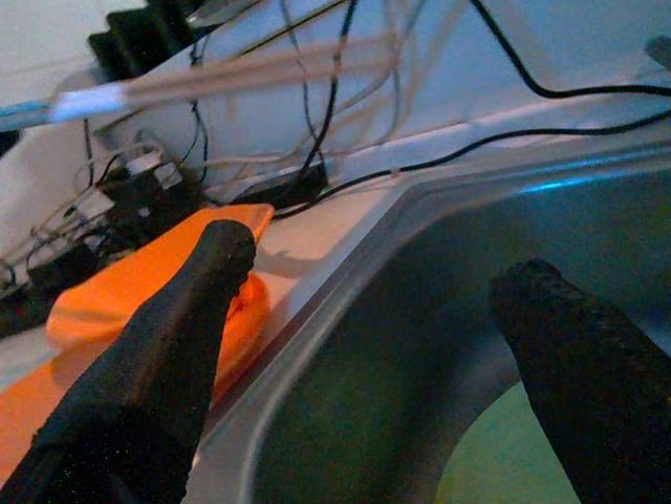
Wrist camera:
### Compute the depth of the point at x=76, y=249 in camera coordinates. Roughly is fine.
about 544 mm

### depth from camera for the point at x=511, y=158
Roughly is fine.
about 410 mm

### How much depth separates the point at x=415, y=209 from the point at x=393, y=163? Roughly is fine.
about 103 mm

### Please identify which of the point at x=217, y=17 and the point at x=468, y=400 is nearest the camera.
the point at x=468, y=400

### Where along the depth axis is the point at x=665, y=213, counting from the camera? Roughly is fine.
about 309 mm

